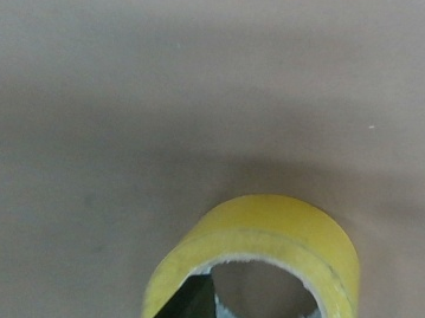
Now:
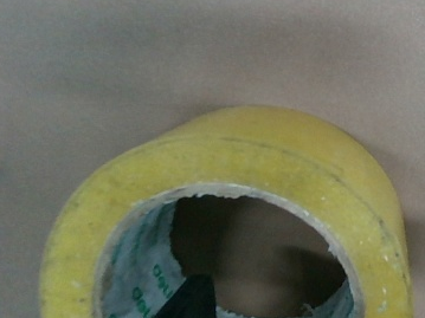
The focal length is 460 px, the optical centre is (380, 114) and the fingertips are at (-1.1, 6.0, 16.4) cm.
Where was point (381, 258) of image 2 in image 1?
[333, 288]
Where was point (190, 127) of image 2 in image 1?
[218, 220]
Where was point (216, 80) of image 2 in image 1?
[229, 181]
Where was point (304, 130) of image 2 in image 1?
[284, 215]
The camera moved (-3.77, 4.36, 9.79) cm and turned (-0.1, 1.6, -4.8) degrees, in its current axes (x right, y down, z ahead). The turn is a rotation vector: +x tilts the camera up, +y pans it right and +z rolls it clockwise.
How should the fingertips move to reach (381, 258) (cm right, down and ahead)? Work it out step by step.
Same point in image 1: (333, 288)
Lens distortion: small
Without the rotation = (333, 288) rotated by (0.1, -1.6, 4.8) degrees = (306, 283)
Parallax in x = 306 − 381 = -75 px
Pixels from centre = 306 − 380 = -74 px
Depth = (focal length × move right − pixels from centre × move ahead) / parallax = (460 × (-3.77) − (-74) × 9.79) / (-75) = (-1734.2 − (-724.46)) / (-75) = -1009.74 / (-75) = 13.5 cm
Right of the camera = (x − centre x) × depth / focal length = (381 − 380) × 13.5 / 460 = 0.0 cm
Down from the camera = (y − centre y) × depth / focal length = (258 − 114) × 13.5 / 460 = 4.2 cm
From the fingertips = (right, down, depth) − fingertips = (0.0, 4.2, 13.5) − (-1.1, 6.0, 16.4) = (1.1, -1.8, -2.9) cm
Would the fingertips close on that exact spot? no
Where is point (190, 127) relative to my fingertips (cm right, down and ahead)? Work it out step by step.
Same point in image 1: (218, 220)
Lens distortion: small
Without the rotation = (218, 220) rotated by (0.1, -1.6, 4.8) degrees = (195, 206)
Parallax in y = 206 − 127 = 79 px
Pixels from centre = 206 − 114 = 92 px
Depth = (focal length × move down − pixels from centre × move ahead) / parallax = (460 × 4.36 − 92 × 9.79) / 79 = (2005.6 − 900.68) / 79 = 1104.92 / 79 = 14.0 cm
Right of the camera = (x − centre x) × depth / focal length = (190 − 380) × 14.0 / 460 = -5.8 cm
Down from the camera = (y − centre y) × depth / focal length = (127 − 114) × 14.0 / 460 = 0.4 cm
From the fingertips = (right, down, depth) − fingertips = (-5.8, 0.4, 14.0) − (-1.1, 6.0, 16.4) = (-4.7, -5.6, -2.4) cm
Would the fingertips close on that exact spot? no
